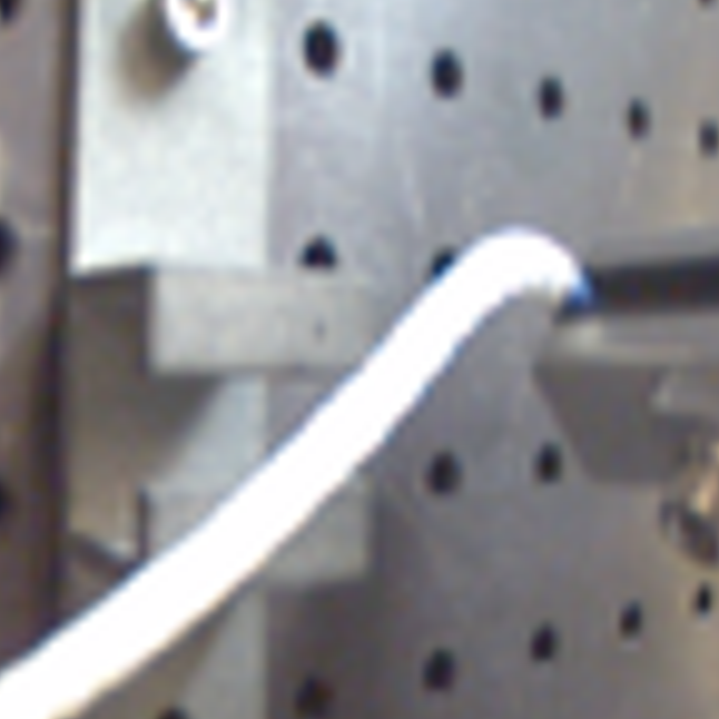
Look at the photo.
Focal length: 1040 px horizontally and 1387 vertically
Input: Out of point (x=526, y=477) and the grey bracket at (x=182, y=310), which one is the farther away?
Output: Point (x=526, y=477).
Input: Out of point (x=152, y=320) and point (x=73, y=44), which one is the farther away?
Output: Point (x=73, y=44).
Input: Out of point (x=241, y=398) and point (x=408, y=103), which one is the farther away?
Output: Point (x=408, y=103).
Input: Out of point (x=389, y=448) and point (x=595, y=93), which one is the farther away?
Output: Point (x=595, y=93).
